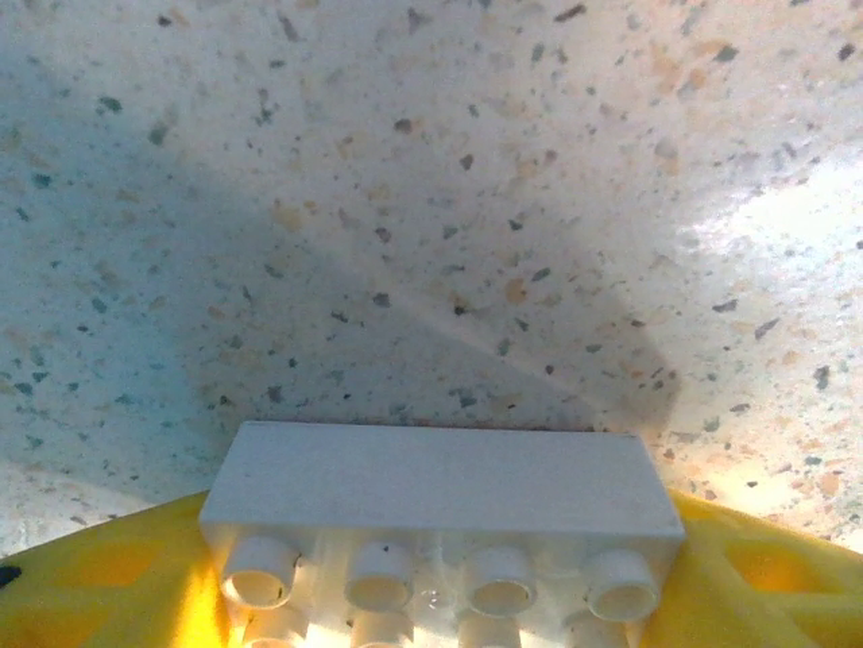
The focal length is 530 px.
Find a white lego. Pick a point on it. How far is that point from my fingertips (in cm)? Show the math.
Where the fingertips would meet: pixel (438, 516), depth: about 9.3 cm
White lego: pixel (355, 536), depth: about 6.9 cm
Forward = object depth - fingertip depth = 6.9 - 9.3 = -2.4 cm
Right of the fingertips: about -1.1 cm
Down from the fingertips: about -0.6 cm
Straight-line distance = sqrt(forward^2 + right^2 + down^2) = sqrt((-2.4)^2 + (-1.1)^2 + (-0.6)^2) = 2.7 cm
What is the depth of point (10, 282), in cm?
7.3
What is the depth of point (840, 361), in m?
0.08
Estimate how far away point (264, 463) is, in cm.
7.6
